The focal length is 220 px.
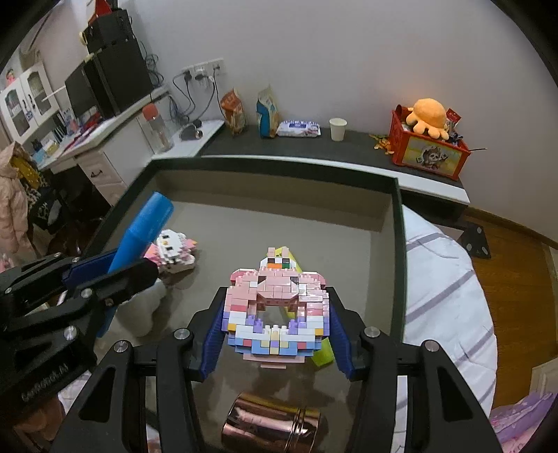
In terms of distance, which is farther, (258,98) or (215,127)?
(215,127)

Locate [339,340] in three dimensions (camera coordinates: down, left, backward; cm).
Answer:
(4.3, -2.7, -8.0)

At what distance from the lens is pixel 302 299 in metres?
0.097

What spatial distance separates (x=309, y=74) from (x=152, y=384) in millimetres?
1051

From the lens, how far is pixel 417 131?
58.8cm

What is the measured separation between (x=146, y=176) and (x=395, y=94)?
0.973 meters

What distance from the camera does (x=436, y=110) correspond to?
20.13 inches

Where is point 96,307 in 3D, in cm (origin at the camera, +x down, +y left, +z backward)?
(3.3, 8.5, -7.2)

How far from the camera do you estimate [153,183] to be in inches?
9.41

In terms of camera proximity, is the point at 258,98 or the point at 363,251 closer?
the point at 363,251

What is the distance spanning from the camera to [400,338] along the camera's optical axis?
96 mm

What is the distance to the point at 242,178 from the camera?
0.706 feet

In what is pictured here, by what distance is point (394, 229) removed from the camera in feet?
0.505

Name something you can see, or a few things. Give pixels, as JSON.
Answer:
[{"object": "copper can", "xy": [270, 430]}, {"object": "yellow marker", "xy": [323, 351]}]

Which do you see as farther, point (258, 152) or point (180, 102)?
point (180, 102)

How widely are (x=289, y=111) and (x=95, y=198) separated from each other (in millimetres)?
1603

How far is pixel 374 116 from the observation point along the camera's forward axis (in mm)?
786

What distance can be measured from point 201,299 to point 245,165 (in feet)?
0.440
